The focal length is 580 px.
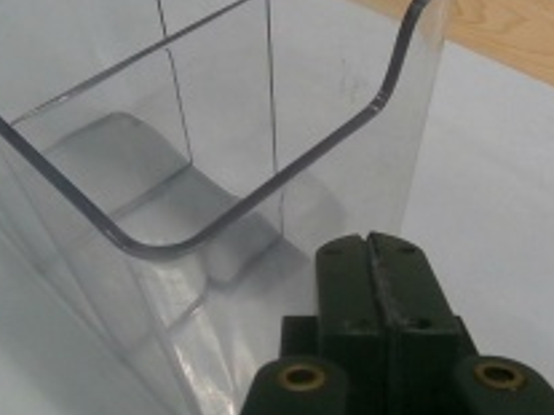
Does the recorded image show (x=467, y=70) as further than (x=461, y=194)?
Yes

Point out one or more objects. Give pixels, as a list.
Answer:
- clear plastic organiser [148,132]

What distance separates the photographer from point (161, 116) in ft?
0.671

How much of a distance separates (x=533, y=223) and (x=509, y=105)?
5.7cm

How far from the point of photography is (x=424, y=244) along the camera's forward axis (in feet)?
0.576

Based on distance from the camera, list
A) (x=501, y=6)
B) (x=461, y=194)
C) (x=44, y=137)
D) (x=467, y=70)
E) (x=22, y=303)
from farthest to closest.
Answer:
(x=501, y=6), (x=467, y=70), (x=44, y=137), (x=461, y=194), (x=22, y=303)

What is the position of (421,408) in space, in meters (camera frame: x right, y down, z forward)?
(0.019, 0.026, 0.074)

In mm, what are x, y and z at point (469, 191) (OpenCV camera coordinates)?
(64, -5, 190)

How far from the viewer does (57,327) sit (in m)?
0.162

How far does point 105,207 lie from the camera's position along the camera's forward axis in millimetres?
190

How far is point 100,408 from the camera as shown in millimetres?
146

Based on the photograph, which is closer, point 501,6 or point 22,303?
point 22,303

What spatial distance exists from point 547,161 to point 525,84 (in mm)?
42

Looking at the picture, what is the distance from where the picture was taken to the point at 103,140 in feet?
0.681

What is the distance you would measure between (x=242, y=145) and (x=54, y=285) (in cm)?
7.1

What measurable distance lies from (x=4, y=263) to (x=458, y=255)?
136 mm

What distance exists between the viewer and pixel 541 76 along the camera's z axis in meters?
0.259

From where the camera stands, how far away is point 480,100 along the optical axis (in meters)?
0.219
